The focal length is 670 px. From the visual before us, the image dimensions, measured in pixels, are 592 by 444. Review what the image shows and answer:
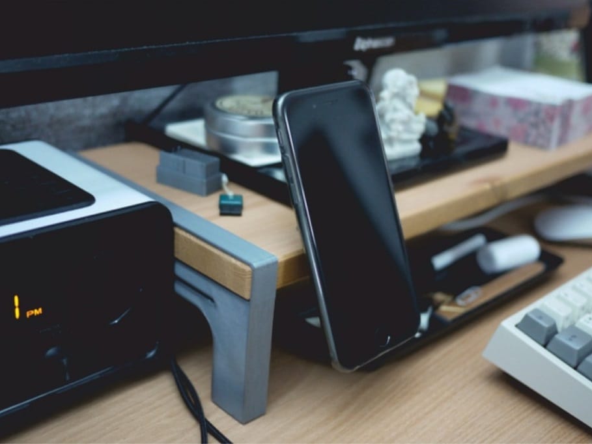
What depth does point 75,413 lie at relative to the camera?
0.46 metres

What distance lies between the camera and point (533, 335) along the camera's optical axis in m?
0.50

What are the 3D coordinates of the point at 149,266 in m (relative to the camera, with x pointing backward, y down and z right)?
(-0.45, 0.03, -0.10)

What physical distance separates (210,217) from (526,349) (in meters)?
0.26

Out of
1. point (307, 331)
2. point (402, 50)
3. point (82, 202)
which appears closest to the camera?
point (82, 202)

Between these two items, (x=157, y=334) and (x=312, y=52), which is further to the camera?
(x=312, y=52)

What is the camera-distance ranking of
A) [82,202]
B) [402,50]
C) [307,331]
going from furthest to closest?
[402,50], [307,331], [82,202]

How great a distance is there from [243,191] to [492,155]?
0.27 meters

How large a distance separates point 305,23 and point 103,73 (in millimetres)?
201

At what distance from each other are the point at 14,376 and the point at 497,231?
533mm

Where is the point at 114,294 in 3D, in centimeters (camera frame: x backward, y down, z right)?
(-44, 5, -12)

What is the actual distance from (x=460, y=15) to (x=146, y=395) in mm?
518

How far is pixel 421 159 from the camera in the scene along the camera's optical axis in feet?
1.97

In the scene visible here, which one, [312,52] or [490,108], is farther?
[490,108]

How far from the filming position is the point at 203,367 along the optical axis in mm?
525

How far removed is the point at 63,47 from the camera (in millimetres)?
437

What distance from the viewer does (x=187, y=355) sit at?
0.54 meters

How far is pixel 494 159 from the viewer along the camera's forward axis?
0.67 metres

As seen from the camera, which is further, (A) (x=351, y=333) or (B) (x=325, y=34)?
(B) (x=325, y=34)

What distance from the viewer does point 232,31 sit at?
528 millimetres

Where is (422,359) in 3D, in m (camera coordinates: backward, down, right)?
(-0.55, 0.11, 0.10)

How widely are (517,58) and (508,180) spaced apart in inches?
23.2

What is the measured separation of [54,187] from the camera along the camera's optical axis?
451mm
